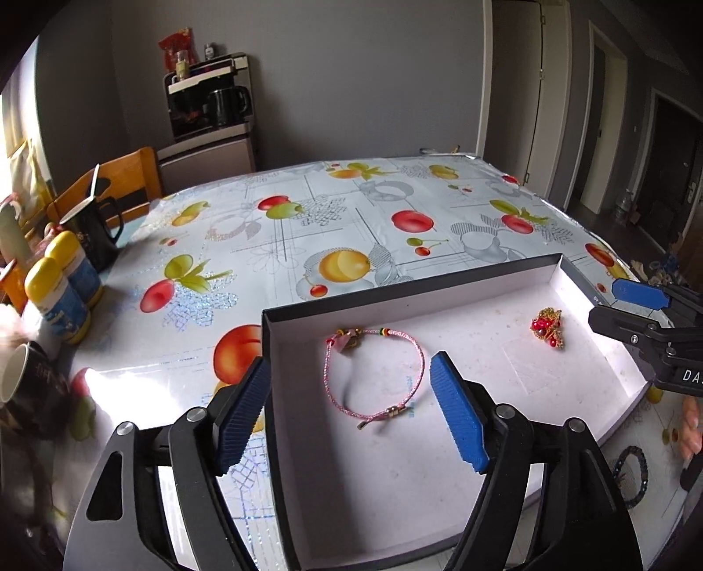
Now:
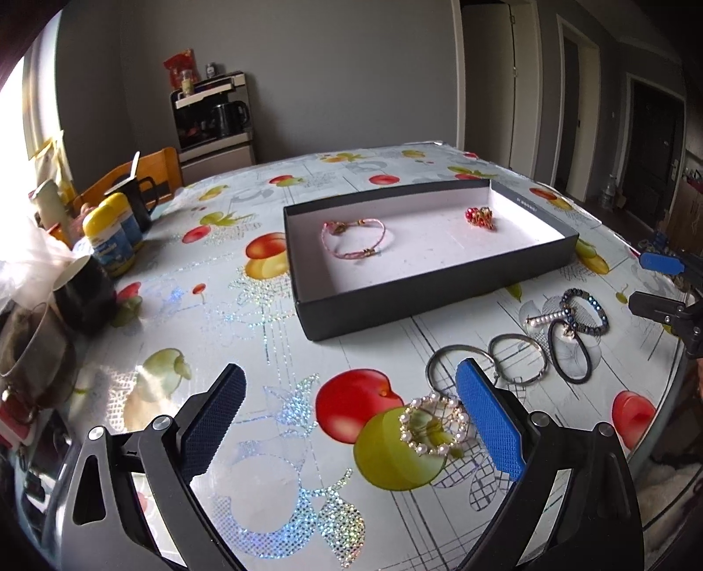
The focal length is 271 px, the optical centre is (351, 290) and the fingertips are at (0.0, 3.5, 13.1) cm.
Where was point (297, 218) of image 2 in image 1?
[285, 323]
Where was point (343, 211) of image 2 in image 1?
[358, 314]
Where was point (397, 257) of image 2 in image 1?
[438, 420]
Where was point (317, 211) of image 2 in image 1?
[318, 315]
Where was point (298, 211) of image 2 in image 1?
[287, 316]
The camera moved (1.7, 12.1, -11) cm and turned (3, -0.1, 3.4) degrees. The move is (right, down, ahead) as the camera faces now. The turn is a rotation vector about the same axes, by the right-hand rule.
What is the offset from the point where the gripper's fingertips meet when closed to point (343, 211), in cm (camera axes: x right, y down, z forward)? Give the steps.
Match in image 1: (358, 314)
Lens distortion: small
With the camera's turn undone = (358, 314) rotated by (-3, 0.1, -3.4) degrees = (360, 328)
Shift in y = 328 − 211 = 117 px
Pixels from centre = 328 − 290 = 38 px
Depth = (focal length × move down − pixels from centre × move ahead) ÷ shift = (271 × 12.1 − 38 × (-11)) ÷ 117 = (3279.1 − (-418)) ÷ 117 = 3697.1 ÷ 117 = 31.6 cm
Right of the camera ≈ -1.0 cm
Down from the camera ≈ -9.5 cm
From the fingertips = (right, down, depth) − fingertips = (-1.0, -9.5, 31.6) − (0.0, 3.5, 13.1) = (-1.0, -13.0, 18.5) cm
Between the fingers? no
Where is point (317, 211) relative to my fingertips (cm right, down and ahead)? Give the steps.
Match in image 1: (318, 315)
Lens distortion: small
With the camera's turn undone = (318, 315) rotated by (-3, 0.1, -3.4) degrees = (320, 331)
Shift in y = 331 − 211 = 120 px
Pixels from centre = 331 − 290 = 41 px
Depth = (focal length × move down − pixels from centre × move ahead) ÷ shift = (271 × 12.1 − 41 × (-11)) ÷ 120 = (3279.1 − (-451)) ÷ 120 = 3730.1 ÷ 120 = 31.1 cm
Right of the camera ≈ -4.0 cm
Down from the camera ≈ -9.5 cm
From the fingertips = (right, down, depth) − fingertips = (-4.0, -9.5, 31.1) − (0.0, 3.5, 13.1) = (-4.0, -13.0, 18.0) cm
Between the fingers? no
